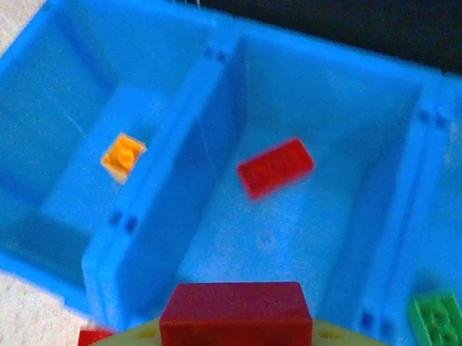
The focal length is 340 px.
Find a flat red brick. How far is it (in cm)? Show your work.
Location: (275, 166)
Opposite edges: (243, 184), (308, 152)
Size in the image = √((308 − 243)² + (184 − 152)²) = 72 px
Actual size ≈ 6.7 cm
Depth = focal length × actual size / size in the image = 340 × 6.7 / 72 = 31.6 cm
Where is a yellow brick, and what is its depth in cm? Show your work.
Location: (122, 157)
Opposite edges: (110, 173), (133, 138)
Size in the image = √((133 − 110)² + (173 − 138)²) = 42 px
Actual size ≈ 3.7 cm
Depth = focal length × actual size / size in the image = 340 × 3.7 / 42 = 30.0 cm
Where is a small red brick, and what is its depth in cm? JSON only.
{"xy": [235, 340], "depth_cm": 6.3}
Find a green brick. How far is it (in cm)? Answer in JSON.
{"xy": [443, 323], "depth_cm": 25.4}
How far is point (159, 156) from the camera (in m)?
0.215
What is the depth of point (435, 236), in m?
0.296
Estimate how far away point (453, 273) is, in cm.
28.5
